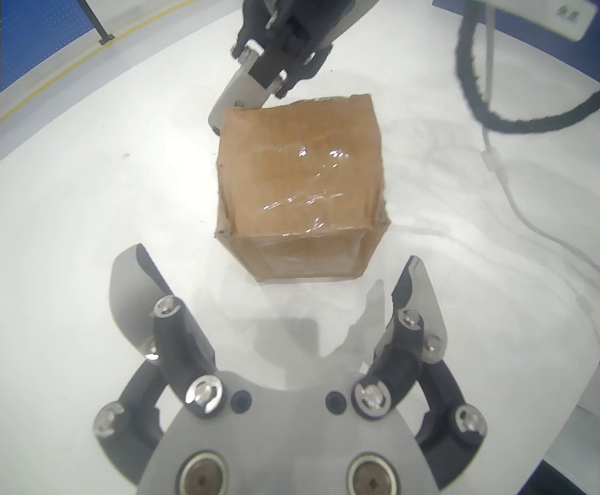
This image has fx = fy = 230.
Prompt: How far back from the lens is the spot at pixel (488, 448)?
Response: Approximately 11.4 centimeters.

Prompt: 35 centimeters: is the spot at pixel (202, 112) farther than that from the camera? Reply YES or NO.
Response: NO

Prompt: If I'm looking through this camera, how far away is the spot at pixel (212, 220)?
Response: It's about 19.6 centimeters away.

Prompt: The spot at pixel (488, 448) and the spot at pixel (78, 350): distance?
Response: Somewhere around 28.5 centimeters.

Prompt: For this image, is the camera closer to the spot at pixel (401, 344) or not, when compared with the spot at pixel (87, 314)? Reply YES or NO.
Response: YES

Prompt: From the camera, how far is the spot at pixel (78, 350)?
Response: 16.3 centimeters, roughly.

Prompt: What's the distance from my viewpoint to the spot at pixel (141, 239)?
Response: Estimated at 19.7 centimeters.

Prompt: Please estimate how far the spot at pixel (202, 112) lies from the spot at pixel (212, 220).
Response: approx 15.0 centimeters

